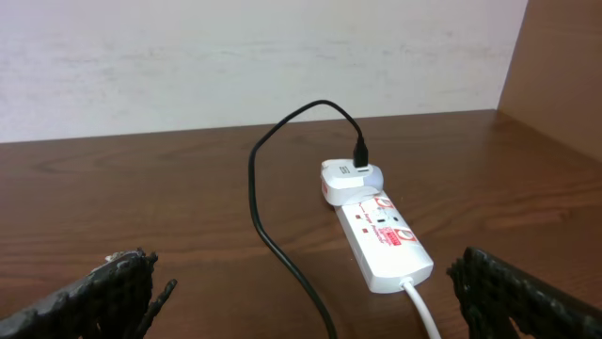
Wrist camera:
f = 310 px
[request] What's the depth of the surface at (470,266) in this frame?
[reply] 8.3 cm
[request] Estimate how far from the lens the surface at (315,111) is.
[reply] 62.3 cm
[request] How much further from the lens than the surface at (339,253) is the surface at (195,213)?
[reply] 6.1 cm
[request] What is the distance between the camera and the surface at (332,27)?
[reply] 54.8 cm
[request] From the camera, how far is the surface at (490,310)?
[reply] 7.3 cm
